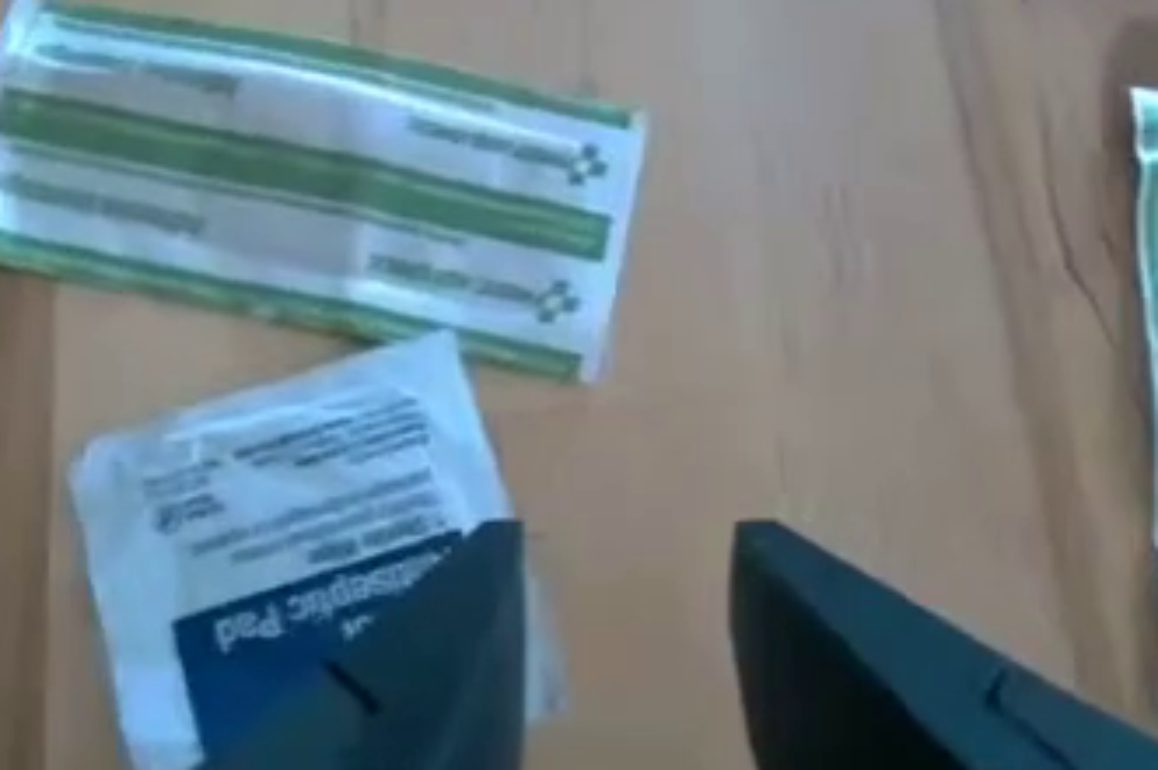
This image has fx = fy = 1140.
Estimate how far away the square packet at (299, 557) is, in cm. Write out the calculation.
Actual size ≈ 5.2 cm
Endpoints: (101, 624), (503, 490)
Size in the image = √((503 − 101)² + (624 − 490)²) = 424 px
Distance from the camera = focal length × actual size ÷ size in the image = 1140 × 5.2 ÷ 424 = 14.0 cm
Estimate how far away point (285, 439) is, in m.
0.146
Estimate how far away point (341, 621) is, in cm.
14.1
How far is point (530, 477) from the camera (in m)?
0.146
